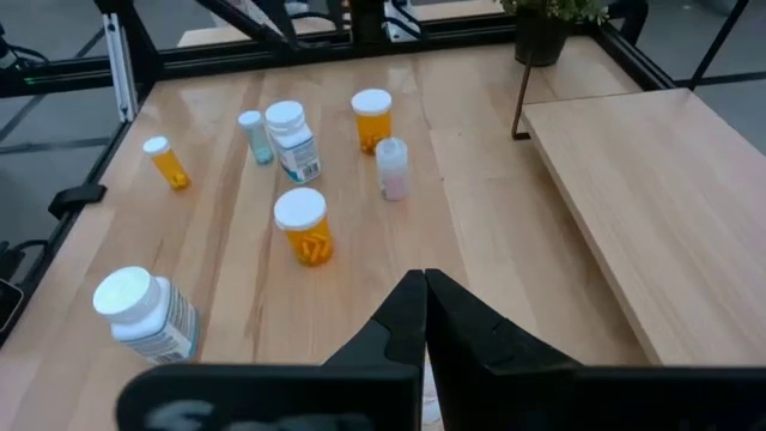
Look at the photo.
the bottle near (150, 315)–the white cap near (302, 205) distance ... 141 mm
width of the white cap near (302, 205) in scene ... 45 mm
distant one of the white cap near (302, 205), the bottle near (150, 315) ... the white cap
